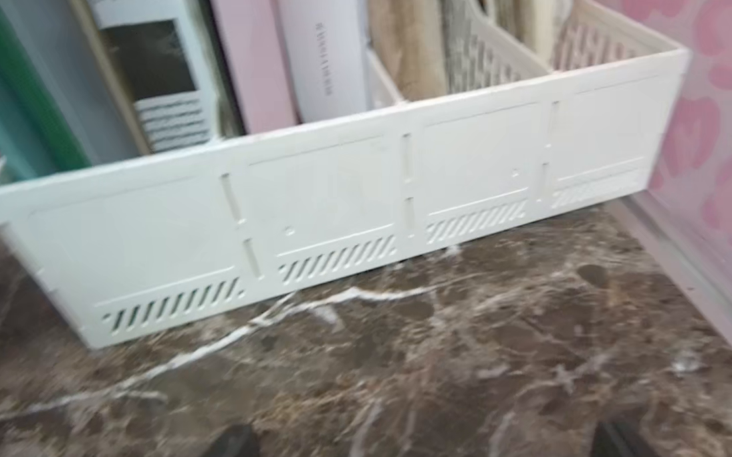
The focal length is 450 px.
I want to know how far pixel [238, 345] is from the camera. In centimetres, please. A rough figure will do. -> That's 23 cm.
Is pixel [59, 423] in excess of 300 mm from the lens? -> No.
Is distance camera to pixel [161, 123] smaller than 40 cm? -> Yes.
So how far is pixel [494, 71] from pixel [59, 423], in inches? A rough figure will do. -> Roughly 11 in.
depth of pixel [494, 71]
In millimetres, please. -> Around 277 mm.
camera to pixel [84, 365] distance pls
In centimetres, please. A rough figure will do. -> Pixel [84, 365] sits about 23 cm away.
